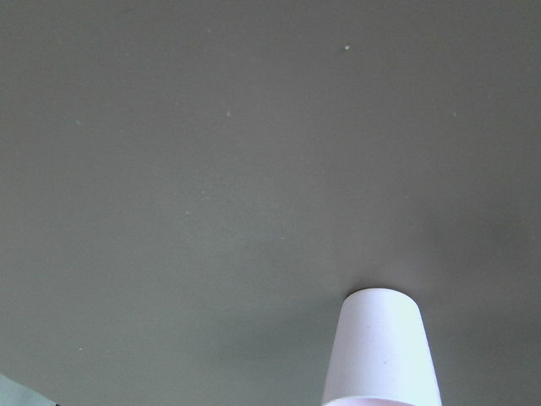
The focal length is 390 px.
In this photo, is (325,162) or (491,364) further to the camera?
(491,364)

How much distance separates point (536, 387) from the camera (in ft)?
1.141

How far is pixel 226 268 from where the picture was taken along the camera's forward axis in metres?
0.310

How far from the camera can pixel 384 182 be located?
0.225 m

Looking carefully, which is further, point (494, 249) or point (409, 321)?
point (409, 321)

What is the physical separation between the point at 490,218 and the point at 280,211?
125mm

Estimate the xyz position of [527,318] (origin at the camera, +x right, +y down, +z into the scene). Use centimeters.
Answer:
(18.7, 8.2, 28.4)

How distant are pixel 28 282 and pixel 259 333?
0.767ft

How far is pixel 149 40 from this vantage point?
0.632 ft

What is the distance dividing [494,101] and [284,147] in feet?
0.345

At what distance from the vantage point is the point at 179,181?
10.01 inches

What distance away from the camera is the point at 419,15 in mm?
164

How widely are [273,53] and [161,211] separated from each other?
14.3 cm

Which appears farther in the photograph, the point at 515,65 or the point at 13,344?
the point at 13,344

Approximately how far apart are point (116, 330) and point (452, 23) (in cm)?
41.3

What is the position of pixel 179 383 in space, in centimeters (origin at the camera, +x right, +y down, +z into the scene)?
(-11.5, 22.5, 49.7)

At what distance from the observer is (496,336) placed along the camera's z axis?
1.004 ft

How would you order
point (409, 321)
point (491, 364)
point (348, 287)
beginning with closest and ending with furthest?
point (409, 321)
point (348, 287)
point (491, 364)

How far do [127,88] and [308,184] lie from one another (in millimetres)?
115

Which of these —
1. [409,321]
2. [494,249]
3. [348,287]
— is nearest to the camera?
[494,249]

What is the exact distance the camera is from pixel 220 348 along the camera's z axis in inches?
16.07

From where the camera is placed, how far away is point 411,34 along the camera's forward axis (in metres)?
0.169

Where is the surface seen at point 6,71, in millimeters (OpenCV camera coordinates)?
(-149, -76, 220)
